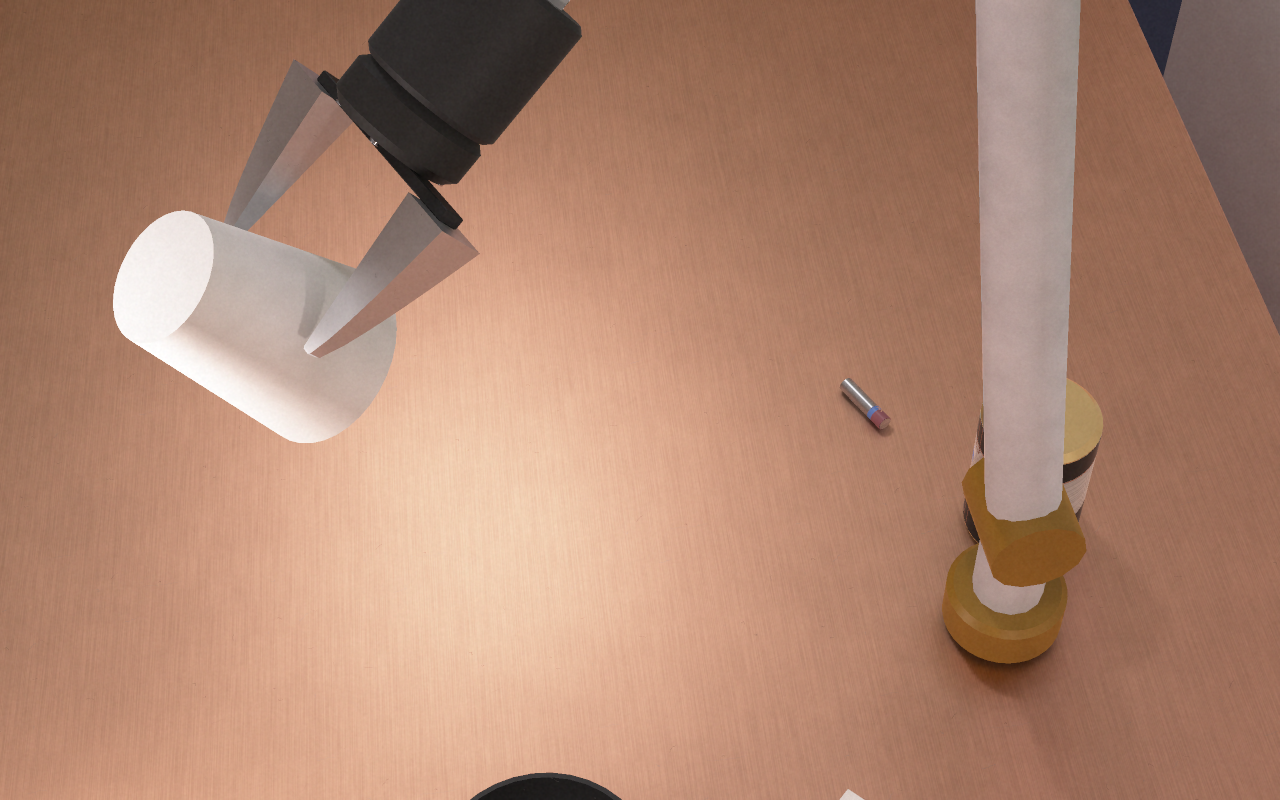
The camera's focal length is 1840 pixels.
* **nearest to cam (the battery near [865, 403]|the cup near [249, 323]):** the cup
* **the battery near [865, 403] / the cup near [249, 323] distance:** 1.9 feet
* **pixel [218, 197] vs pixel [1095, 439] closest:** pixel [1095, 439]
* **estimated 3D distance, pixel [260, 455] to pixel [724, 446]:** 1.0 feet
* **which farther pixel [45, 169] or pixel [724, 446]:** pixel [45, 169]
* **pixel [370, 250] depth:** 2.6 feet
